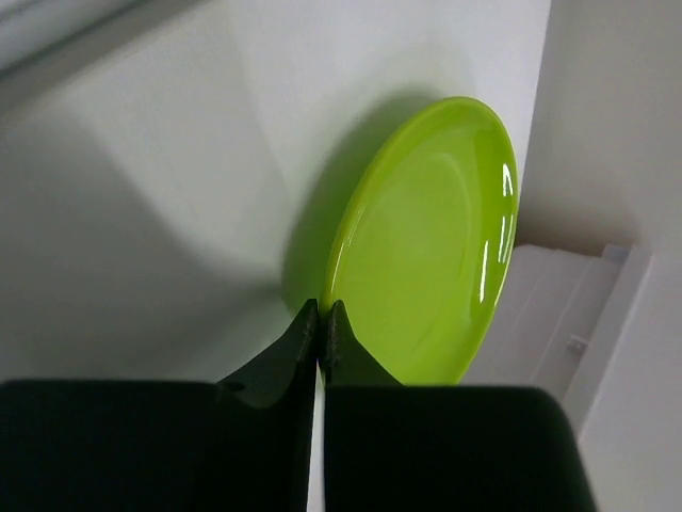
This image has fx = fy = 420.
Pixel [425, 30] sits 17 centimeters from the camera.
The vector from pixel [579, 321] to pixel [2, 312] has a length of 35 centimeters.
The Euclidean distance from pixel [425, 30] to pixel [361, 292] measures 11 centimeters.
